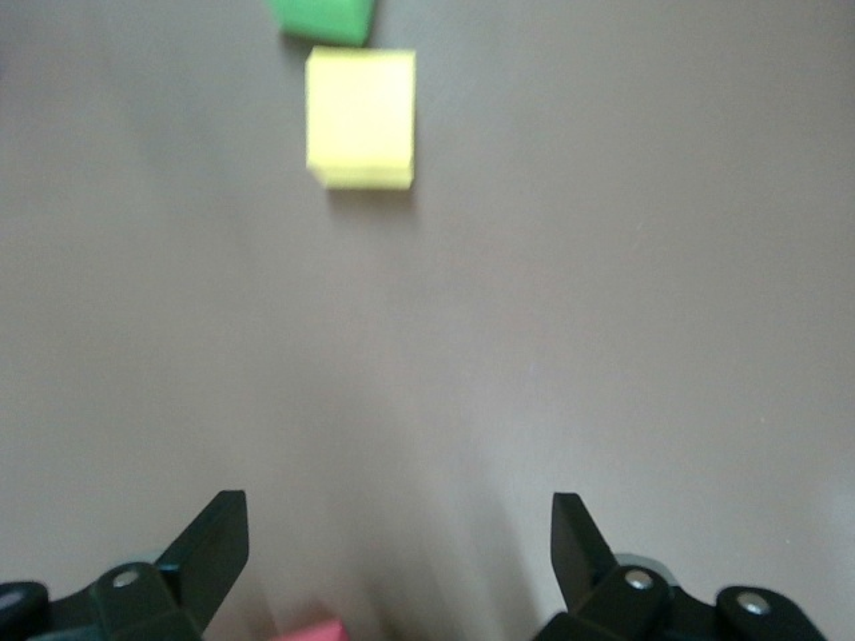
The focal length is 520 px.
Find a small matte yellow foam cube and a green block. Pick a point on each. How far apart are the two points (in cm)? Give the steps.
Small matte yellow foam cube: at (361, 90), depth ≈ 30.0 cm
Green block: at (330, 20), depth ≈ 33.7 cm
Offset across the image ≈ 6.8 cm
Depth offset = 33.7 − 30.0 = 3.7 cm
Straight-line distance = √(offset across the image² + depth offset²) = √(6.8² + 3.7²) = 7.7 cm
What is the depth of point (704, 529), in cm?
39.5
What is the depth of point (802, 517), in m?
0.397
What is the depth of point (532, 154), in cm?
36.6
